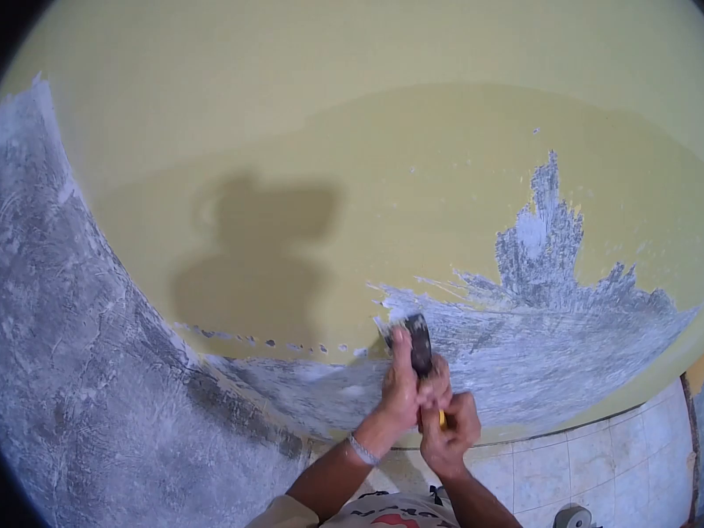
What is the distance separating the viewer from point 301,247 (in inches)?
10.68

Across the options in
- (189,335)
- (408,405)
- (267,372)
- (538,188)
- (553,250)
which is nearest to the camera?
(538,188)

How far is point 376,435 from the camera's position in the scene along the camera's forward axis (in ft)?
1.012

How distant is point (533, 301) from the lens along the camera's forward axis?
27.8cm

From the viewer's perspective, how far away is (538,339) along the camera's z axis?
0.335m

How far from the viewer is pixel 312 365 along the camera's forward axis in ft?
1.548

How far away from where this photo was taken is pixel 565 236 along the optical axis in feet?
0.680

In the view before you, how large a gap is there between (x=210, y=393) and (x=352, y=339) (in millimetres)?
490

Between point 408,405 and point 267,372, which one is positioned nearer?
point 408,405

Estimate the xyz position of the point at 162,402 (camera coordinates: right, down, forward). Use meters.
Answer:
(-0.411, 0.289, 0.415)

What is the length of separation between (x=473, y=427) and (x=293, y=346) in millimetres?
300

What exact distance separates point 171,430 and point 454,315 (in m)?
0.625

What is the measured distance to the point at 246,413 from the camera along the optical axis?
734 millimetres

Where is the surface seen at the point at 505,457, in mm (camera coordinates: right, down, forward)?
(863, 1134, 1078)

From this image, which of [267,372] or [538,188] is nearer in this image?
[538,188]

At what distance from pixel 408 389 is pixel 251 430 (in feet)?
2.427

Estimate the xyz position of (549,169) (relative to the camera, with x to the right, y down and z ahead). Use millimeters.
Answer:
(160, -78, 167)

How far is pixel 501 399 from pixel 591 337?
30.8 cm

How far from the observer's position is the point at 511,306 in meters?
0.289

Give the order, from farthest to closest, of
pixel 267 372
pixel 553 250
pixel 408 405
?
pixel 267 372
pixel 408 405
pixel 553 250

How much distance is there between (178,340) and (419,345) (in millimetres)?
509

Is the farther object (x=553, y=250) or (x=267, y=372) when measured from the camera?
(x=267, y=372)

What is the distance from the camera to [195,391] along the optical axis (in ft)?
1.737
